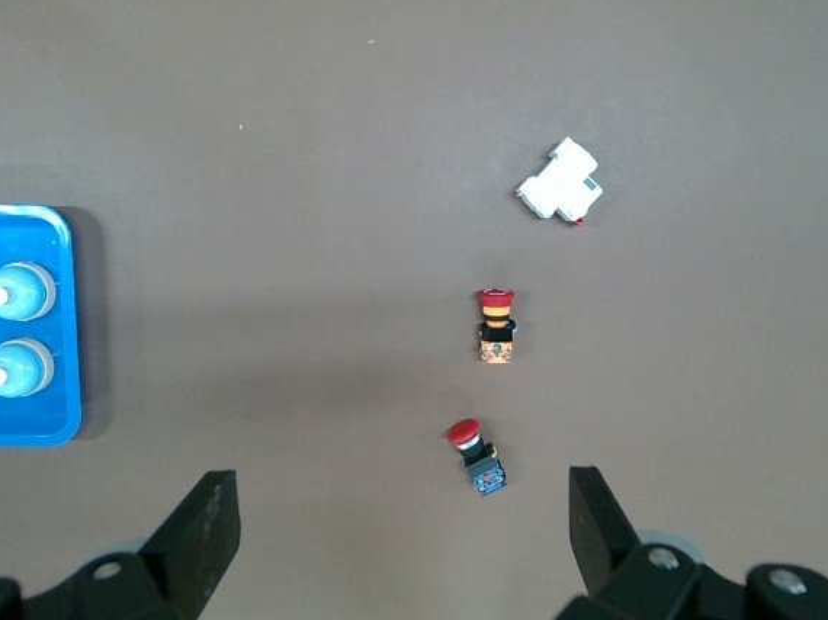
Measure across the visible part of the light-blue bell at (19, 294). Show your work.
Actual size ~ 6.0 cm
Edge pixels: (19, 263), (19, 320)
Size in the image = 320 - 263 = 57 px
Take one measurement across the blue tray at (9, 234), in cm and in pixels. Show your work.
Actual size ~ 26.2 cm
Edge pixels: (26, 205), (26, 446)
Size in the image = 446 - 205 = 241 px
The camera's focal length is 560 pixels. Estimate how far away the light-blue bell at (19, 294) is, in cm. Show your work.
Depth = focal length * actual size / size in the image = 560 * 6.0 / 57 = 58.9 cm
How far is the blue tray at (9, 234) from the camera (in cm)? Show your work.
Depth = focal length * actual size / size in the image = 560 * 26.2 / 241 = 60.9 cm
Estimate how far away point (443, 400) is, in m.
0.634
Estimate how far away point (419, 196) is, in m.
0.612
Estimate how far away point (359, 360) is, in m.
0.629
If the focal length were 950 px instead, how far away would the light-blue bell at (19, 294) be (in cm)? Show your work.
Depth = focal length * actual size / size in the image = 950 * 6.0 / 57 = 100.0 cm
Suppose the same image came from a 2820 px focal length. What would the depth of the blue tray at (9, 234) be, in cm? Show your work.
Depth = focal length * actual size / size in the image = 2820 * 26.2 / 241 = 306.6 cm
